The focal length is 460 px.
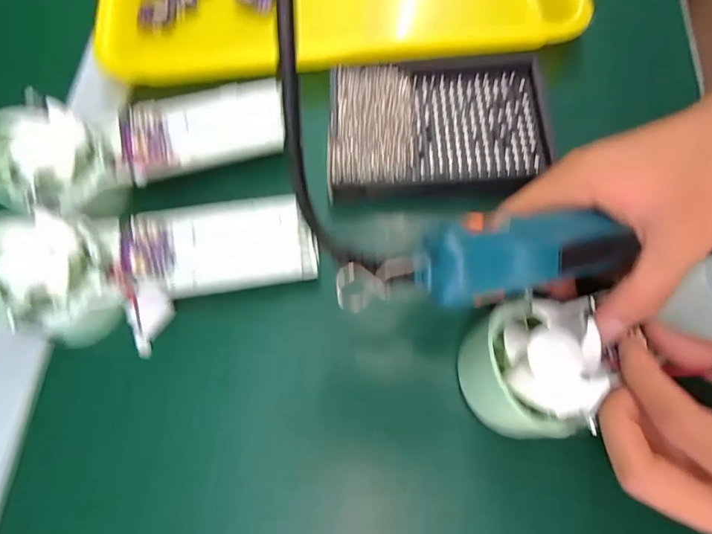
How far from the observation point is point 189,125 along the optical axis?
29.1 centimetres

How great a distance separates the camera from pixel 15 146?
0.261 meters

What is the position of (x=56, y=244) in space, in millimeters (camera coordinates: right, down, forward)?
(-156, -12, 245)

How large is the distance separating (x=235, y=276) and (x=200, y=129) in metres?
0.107

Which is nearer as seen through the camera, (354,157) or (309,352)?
(354,157)

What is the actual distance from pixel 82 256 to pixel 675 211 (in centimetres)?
29.6

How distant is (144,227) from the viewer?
10.11 inches

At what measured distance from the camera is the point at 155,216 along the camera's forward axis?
0.844 ft

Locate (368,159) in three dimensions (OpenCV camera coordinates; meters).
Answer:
(0.008, -0.066, 0.281)

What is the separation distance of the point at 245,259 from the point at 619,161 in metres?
0.195

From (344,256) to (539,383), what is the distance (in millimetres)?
102

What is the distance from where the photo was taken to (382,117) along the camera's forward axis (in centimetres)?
28.9

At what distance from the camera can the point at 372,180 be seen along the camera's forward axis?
10.95 inches

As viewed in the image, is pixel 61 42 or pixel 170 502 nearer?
pixel 170 502

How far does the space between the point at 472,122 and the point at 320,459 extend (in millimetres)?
338

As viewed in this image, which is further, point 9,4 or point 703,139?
point 9,4

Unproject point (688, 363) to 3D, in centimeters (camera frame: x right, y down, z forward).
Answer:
(15.7, 4.5, 21.1)

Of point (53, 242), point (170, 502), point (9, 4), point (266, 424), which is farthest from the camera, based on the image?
point (9, 4)

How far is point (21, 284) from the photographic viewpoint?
0.236 m

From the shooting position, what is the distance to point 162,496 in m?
0.399

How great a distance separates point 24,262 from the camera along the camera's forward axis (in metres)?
0.237

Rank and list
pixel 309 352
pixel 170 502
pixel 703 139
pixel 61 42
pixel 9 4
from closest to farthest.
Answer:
pixel 703 139 < pixel 170 502 < pixel 309 352 < pixel 9 4 < pixel 61 42

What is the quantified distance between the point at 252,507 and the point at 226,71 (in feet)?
1.163
